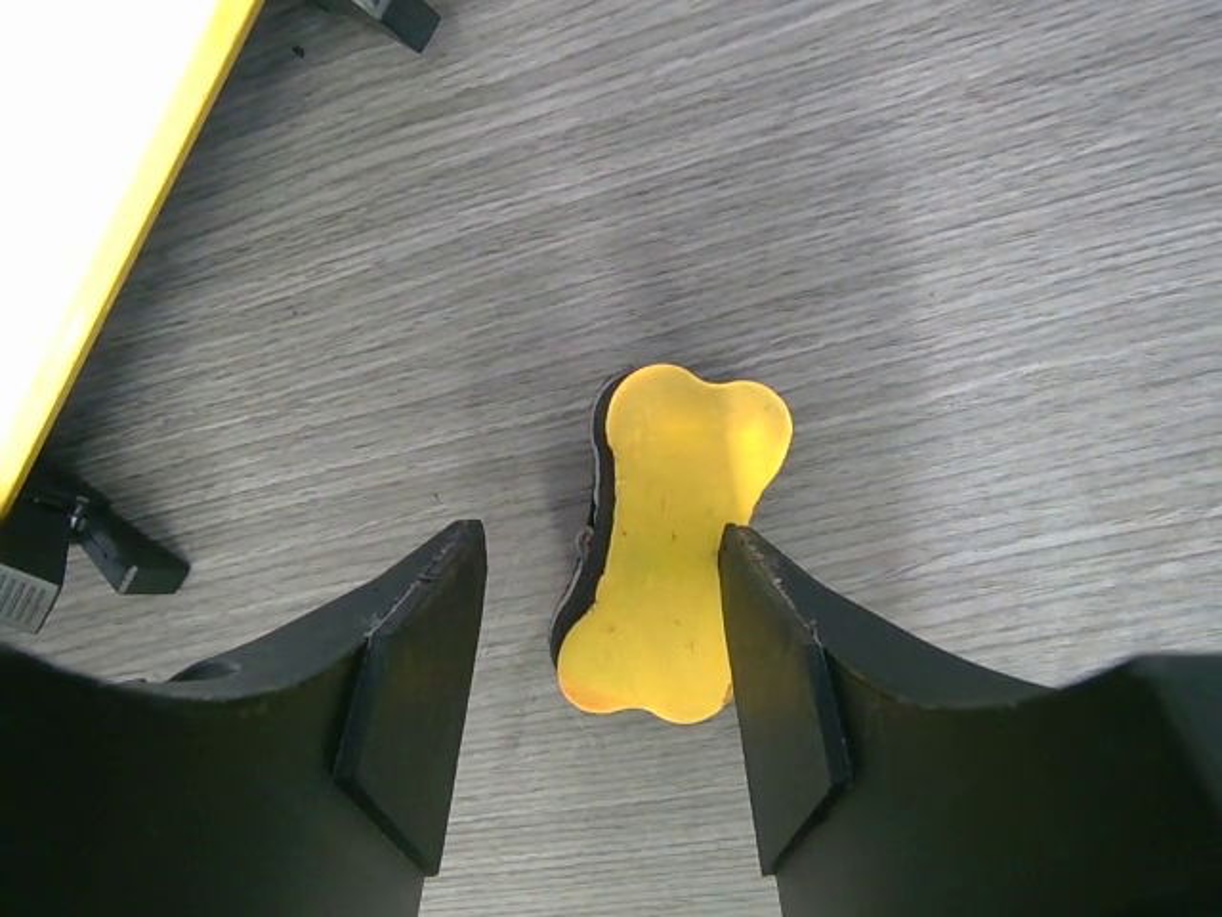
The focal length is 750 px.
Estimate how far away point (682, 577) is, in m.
0.133
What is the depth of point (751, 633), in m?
0.117
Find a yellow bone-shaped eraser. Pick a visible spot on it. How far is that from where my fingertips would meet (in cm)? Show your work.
Where the fingertips would meet: pixel (599, 548), depth ≈ 14.9 cm
Yellow bone-shaped eraser: pixel (673, 541), depth ≈ 13.2 cm
Ahead = object depth − fingertip depth = 13.2 − 14.9 = -1.7 cm
Right of the fingertips ≈ 1.3 cm
Down from the fingertips ≈ -0.3 cm
Distance = √(ahead² + right² + down²) = √((-1.7)² + 1.3² + (-0.3)²) = 2.2 cm
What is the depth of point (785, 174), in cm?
15.9
